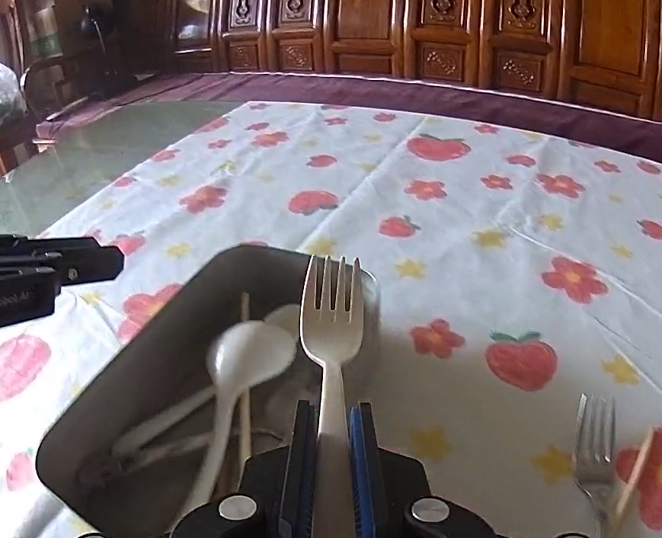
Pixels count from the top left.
I want to know how far pixel (124,93) is from pixel (335,244). (in feet)
=> 4.8
I want to know how far pixel (518,463) is from pixel (207,24). (in feet)
=> 5.8
I want to know how far pixel (271,55) is from pixel (63,111). (in feet)
=> 2.5
What's the camera depth reading for pixel (63,111)? (in feet)
=> 4.6
How far is pixel (518,463) from me, looking through this camera? (in feet)
=> 0.7
depth check: pixel (335,244) vs pixel (207,24), which is farther
=> pixel (207,24)
i need the depth for pixel (249,35)
(in feet)
=> 4.8
How far back from the lens is pixel (124,93)? (in feet)
=> 5.0
